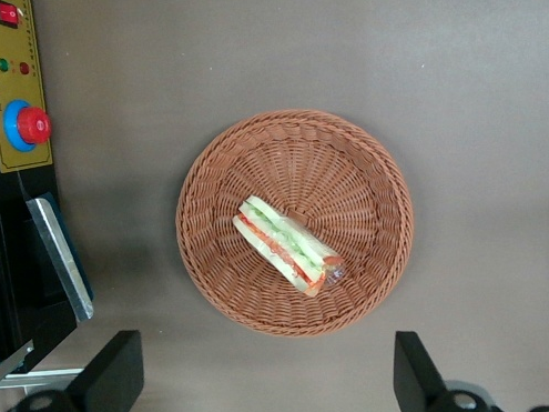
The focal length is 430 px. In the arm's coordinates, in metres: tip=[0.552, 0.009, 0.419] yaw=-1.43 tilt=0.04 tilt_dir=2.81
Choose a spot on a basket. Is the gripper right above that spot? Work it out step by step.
Basket: pixel (212, 206)
Spot straight below the gripper: (297, 178)
Gap right in the image ≈ -0.113 m
Gap up in the image ≈ -0.035 m
Image right, in the arm's axes = (cos(yaw), sin(yaw)) = (cos(-1.43), sin(-1.43)) = (0.140, -0.990)
Image up, in the arm's axes = (-sin(yaw), cos(yaw)) = (0.990, 0.140)
Move = gap right × image right + gap up × image up = -0.113 × (0.140, -0.990) + (-0.035) × (0.990, 0.140) = (-0.050, 0.107) m
Target = tip + move = (0.552, 0.009) + (-0.050, 0.107) = (0.502, 0.116) m
Length of the move = √((-0.050)² + 0.107²) = 0.118 m
Lined up (within 0.02 m)? 0.118 ≥ 0.02, so no
